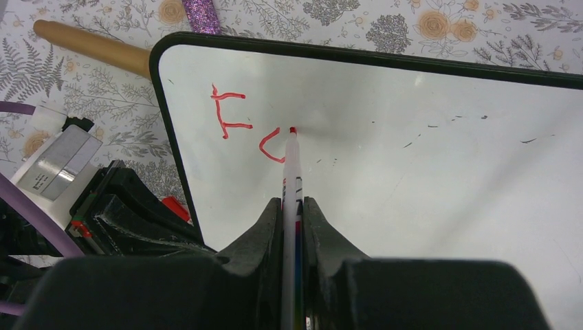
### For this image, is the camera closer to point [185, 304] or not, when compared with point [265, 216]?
yes

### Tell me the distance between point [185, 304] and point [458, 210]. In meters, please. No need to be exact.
0.22 meters

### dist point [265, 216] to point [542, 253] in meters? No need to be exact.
0.24 meters

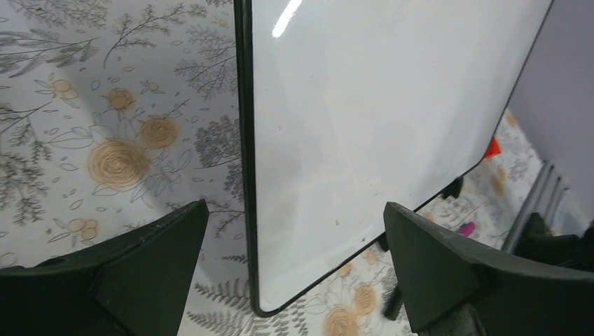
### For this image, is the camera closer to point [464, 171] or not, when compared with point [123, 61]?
no

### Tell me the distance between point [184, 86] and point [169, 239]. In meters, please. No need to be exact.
0.21 meters

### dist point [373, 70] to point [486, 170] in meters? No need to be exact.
0.44 meters

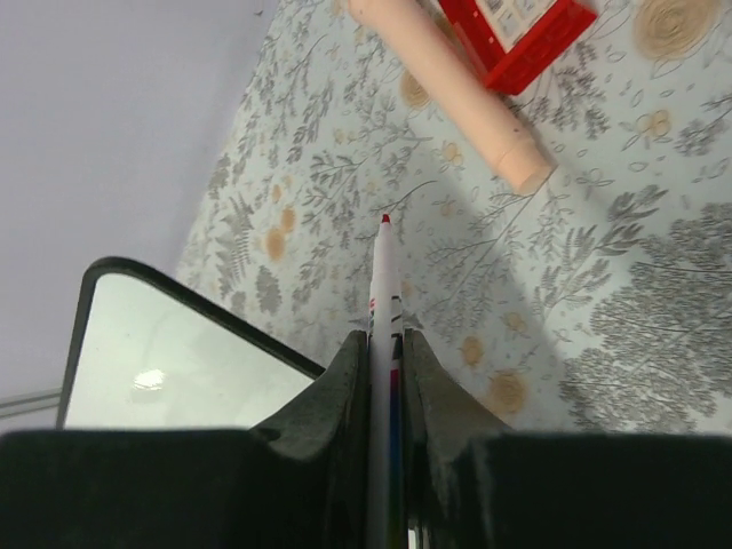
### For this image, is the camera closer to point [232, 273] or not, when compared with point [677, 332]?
no

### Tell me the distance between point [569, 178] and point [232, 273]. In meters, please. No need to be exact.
0.48 meters

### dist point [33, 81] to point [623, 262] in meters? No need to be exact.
0.57 meters

